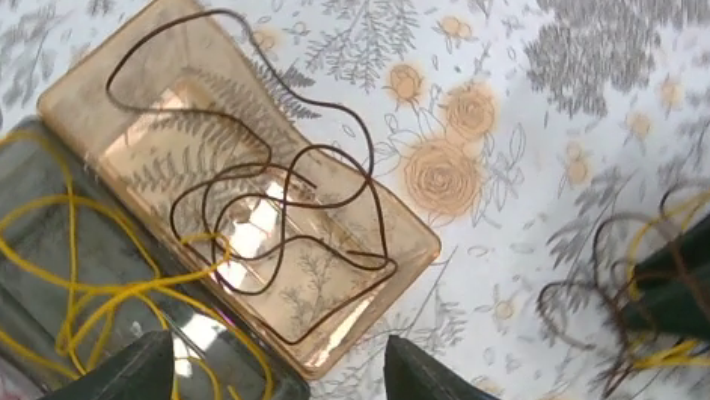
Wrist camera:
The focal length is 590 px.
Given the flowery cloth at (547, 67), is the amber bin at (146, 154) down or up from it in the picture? Down
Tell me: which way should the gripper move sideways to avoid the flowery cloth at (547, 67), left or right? Left
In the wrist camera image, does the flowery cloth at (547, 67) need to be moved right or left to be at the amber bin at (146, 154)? Left
